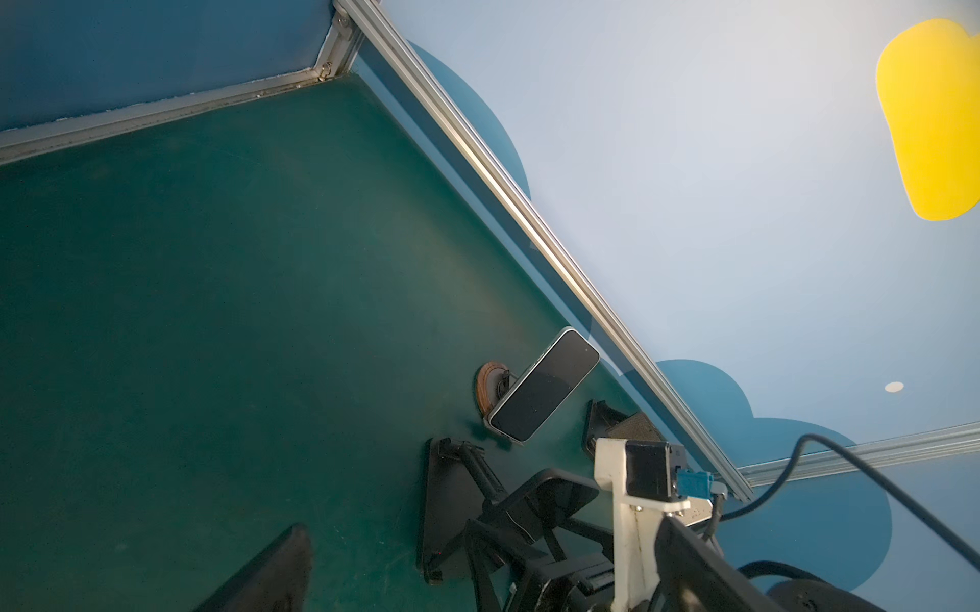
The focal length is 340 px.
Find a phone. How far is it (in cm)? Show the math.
Location: (549, 381)
Edges: (500, 434), (585, 340)
Size in pixels = √((585 - 500)² + (434 - 340)²) = 127 px
Physical size ≈ 14.5 cm
Distance = focal length · physical size / size in pixels = 340 · 14.5 / 127 = 38.8 cm
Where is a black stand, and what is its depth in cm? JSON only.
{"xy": [481, 521], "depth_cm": 25.6}
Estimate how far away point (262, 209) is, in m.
0.32
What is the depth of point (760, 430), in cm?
74.1
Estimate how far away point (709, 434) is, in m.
0.73
